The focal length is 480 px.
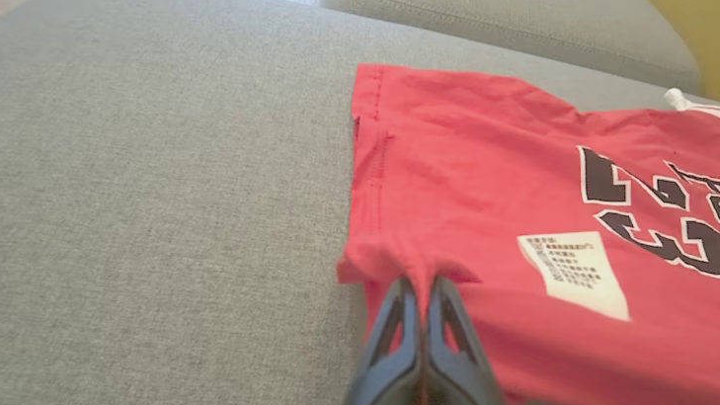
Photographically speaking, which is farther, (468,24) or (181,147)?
(468,24)

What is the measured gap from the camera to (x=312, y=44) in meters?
0.397

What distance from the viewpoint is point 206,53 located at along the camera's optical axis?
0.362 m

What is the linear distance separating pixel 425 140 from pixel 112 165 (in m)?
0.171

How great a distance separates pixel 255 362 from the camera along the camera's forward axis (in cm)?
19.9

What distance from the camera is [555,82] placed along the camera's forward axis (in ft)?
1.383

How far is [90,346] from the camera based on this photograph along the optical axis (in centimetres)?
19.7

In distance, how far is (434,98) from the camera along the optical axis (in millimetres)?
333

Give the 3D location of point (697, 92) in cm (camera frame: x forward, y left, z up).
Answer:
(69.3, -51.7, 17.3)

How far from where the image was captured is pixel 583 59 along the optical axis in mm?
652

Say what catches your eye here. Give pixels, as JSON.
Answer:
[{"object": "white label", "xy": [575, 272]}]

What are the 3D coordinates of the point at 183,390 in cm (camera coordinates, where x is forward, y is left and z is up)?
(18.9, 6.8, -7.3)

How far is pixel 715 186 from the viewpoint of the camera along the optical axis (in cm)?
31.5

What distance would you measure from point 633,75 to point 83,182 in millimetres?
687

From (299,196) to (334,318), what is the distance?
0.076 meters

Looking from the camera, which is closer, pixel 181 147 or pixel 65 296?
pixel 65 296

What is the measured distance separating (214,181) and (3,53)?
189 mm

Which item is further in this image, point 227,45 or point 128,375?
point 227,45
